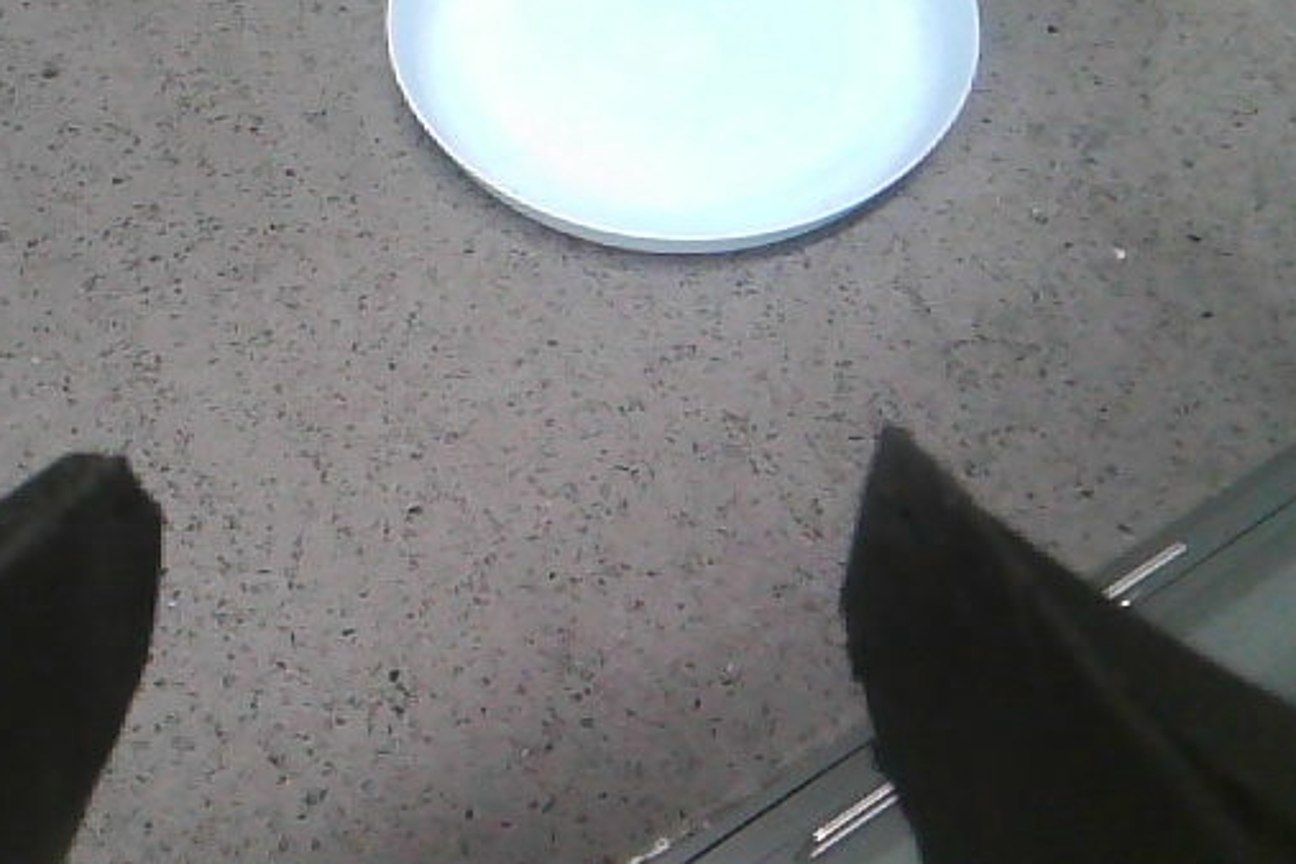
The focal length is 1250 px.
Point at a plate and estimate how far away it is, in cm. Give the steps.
Location: (681, 31)
Opposite edges: (389, 35), (977, 35)
Size in the image = 977 − 389 = 588 px
Real size ≈ 18.0 cm
Distance = focal length × real size / size in the image = 1250 × 18.0 / 588 = 38.3 cm
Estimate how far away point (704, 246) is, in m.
0.347
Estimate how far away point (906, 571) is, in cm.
10.2
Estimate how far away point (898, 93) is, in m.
0.384
